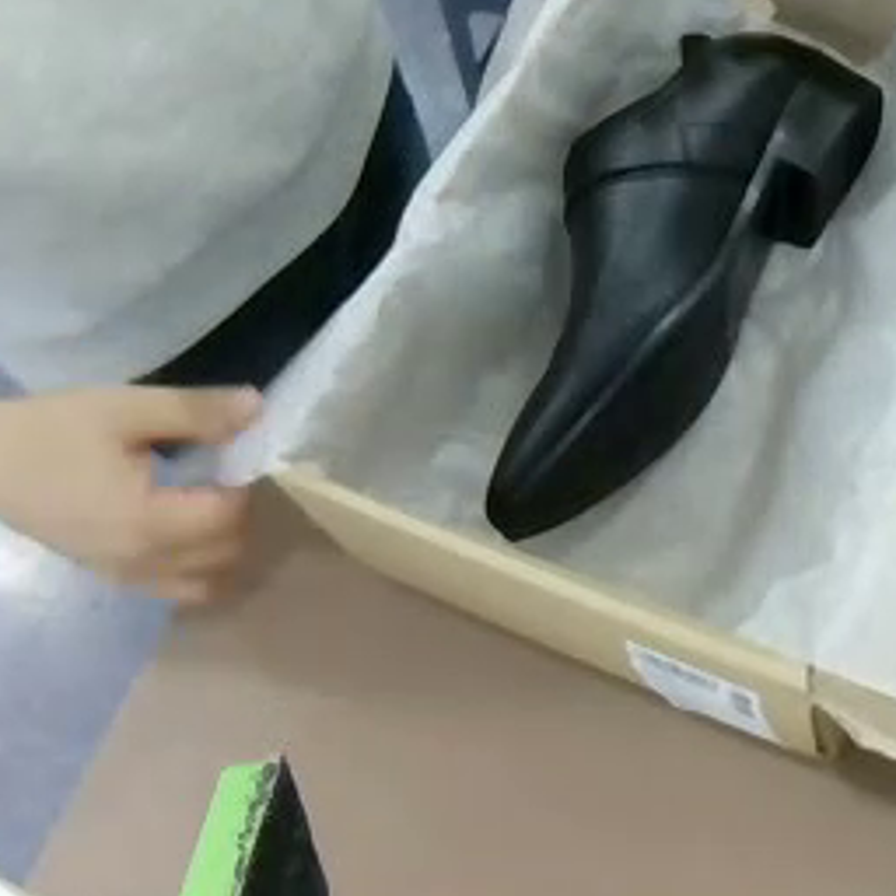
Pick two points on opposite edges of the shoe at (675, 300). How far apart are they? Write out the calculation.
Physical size: about 8.0 cm
Endpoints: (568, 228), (736, 341)
Size in pixels = sqrt((736 - 568)^2 + (341 - 228)^2) = 202 px
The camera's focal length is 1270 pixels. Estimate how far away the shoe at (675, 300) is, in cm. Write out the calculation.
Distance from the camera = focal length * physical size / size in pixels = 1270 * 8.0 / 202 = 50.3 cm
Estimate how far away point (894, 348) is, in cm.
42.9
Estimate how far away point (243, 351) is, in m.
0.776
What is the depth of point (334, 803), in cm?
50.4
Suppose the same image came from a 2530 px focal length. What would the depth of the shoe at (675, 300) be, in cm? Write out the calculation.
Distance from the camera = focal length * physical size / size in pixels = 2530 * 8.0 / 202 = 100.2 cm
